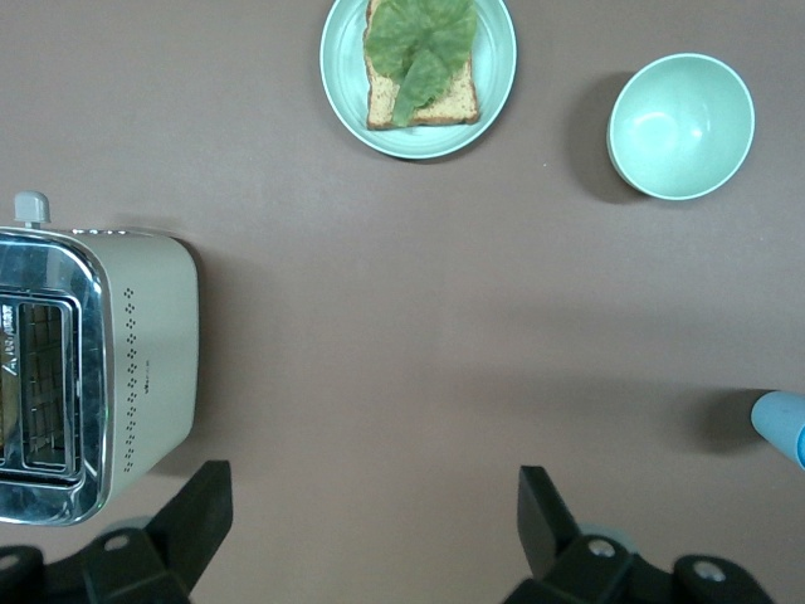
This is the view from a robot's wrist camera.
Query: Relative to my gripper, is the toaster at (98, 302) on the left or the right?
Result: Left.
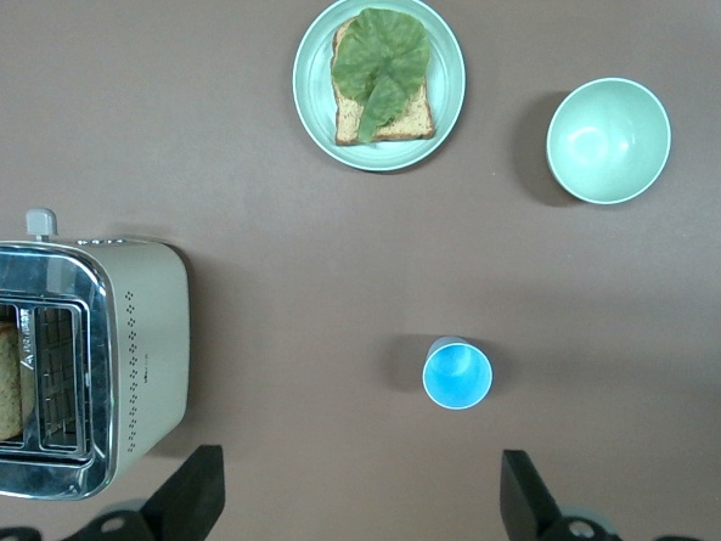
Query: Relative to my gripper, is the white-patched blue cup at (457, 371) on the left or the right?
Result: Right.
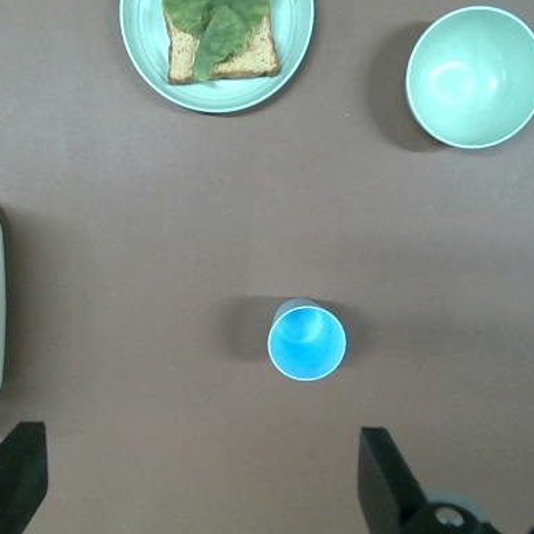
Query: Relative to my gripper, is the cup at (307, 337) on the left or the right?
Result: Right.
